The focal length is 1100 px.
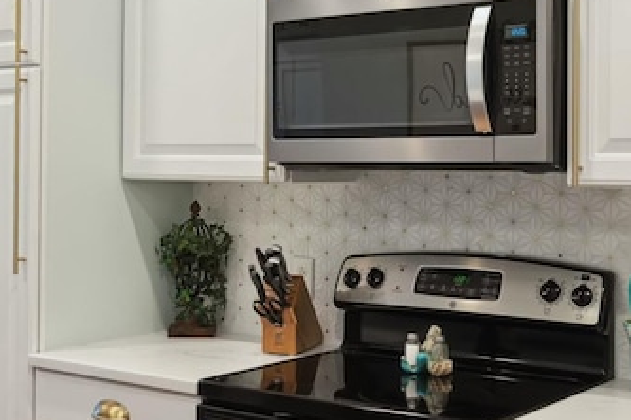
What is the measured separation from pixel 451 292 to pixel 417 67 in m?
0.56

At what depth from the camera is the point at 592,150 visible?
2.11m

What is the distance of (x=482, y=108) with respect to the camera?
216 cm

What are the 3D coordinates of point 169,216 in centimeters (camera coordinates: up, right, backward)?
(-2, -40, -306)

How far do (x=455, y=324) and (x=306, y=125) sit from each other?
1.90 ft

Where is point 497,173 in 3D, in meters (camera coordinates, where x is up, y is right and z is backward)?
(0.09, 0.42, -2.55)

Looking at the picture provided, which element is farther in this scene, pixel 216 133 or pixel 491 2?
pixel 216 133

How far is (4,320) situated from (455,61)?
1322 millimetres

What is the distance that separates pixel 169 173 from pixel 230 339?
490mm

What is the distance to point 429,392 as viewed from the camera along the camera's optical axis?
7.24ft

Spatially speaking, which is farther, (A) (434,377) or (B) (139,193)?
(B) (139,193)

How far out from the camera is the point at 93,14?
9.24 ft

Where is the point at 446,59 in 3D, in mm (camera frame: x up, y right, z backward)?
(306, 267, -2257)

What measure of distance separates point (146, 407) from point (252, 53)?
861 millimetres

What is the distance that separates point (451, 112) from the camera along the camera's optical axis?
2249mm

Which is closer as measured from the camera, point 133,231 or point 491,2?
point 491,2

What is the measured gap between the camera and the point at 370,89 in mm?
2374

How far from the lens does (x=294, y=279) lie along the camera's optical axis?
2.70 m

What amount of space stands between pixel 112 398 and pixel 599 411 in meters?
1.10

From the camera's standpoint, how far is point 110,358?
2.62 m

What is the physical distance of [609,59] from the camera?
2084 mm
